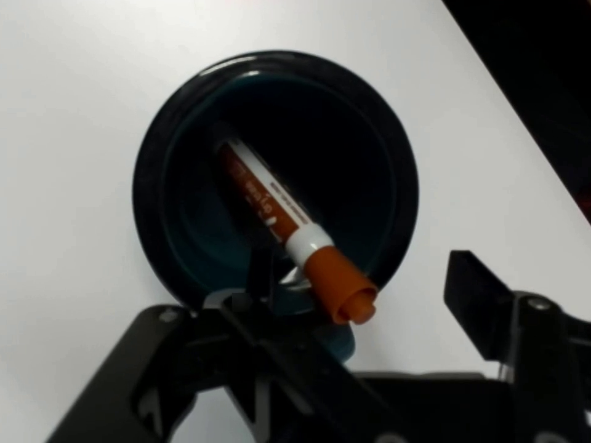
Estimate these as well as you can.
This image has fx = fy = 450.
**Question:** is the surface at (206, 104) further away than 23 centimetres from cam
Write 1 for yes and 0 for no.
**Answer:** 0

**Question:** is the orange dry-erase marker at (296, 230) further away than 7 centimetres from cam
Write 1 for yes and 0 for no.
**Answer:** 1

**Question:** is the surface at (476, 221) further away than 50 centimetres from cam
Write 1 for yes and 0 for no.
**Answer:** 0

**Question:** is the surface at (299, 55) further away than 38 centimetres from cam
Write 1 for yes and 0 for no.
**Answer:** 0

**Question:** is the surface at (487, 261) further away than 70 centimetres from cam
Write 1 for yes and 0 for no.
**Answer:** 0

**Question:** is the surface at (72, 267) further away than 40 centimetres from cam
Write 1 for yes and 0 for no.
**Answer:** 0

**Question:** How much distance separates the camera from the surface at (130, 191), in cm? Digits only.
**Answer:** 23.1

